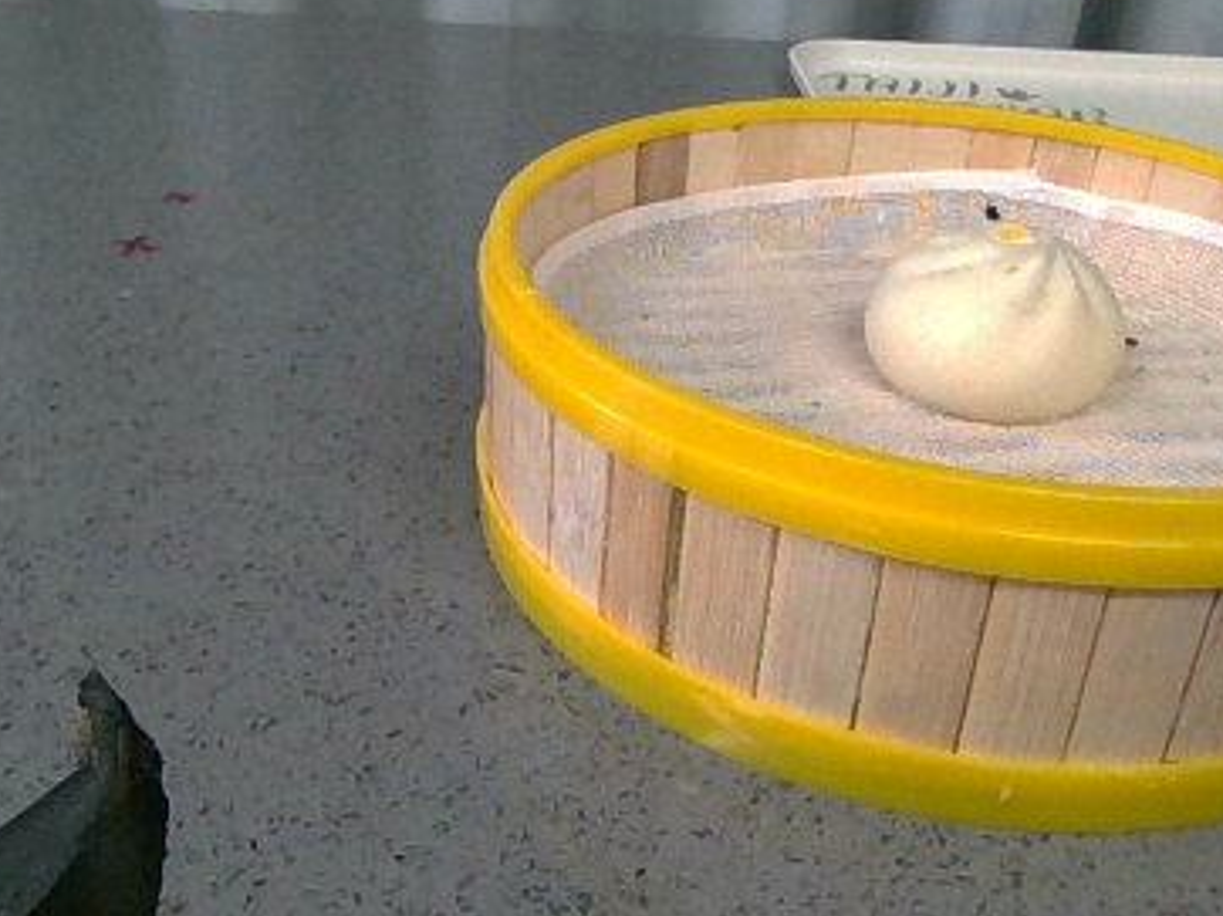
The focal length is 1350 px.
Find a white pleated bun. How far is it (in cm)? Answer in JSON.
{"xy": [994, 326], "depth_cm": 28.9}
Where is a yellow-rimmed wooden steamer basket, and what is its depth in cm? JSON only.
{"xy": [1001, 657], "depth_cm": 21.6}
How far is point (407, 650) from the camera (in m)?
0.270
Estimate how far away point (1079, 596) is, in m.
0.208
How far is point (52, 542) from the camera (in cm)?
29.6
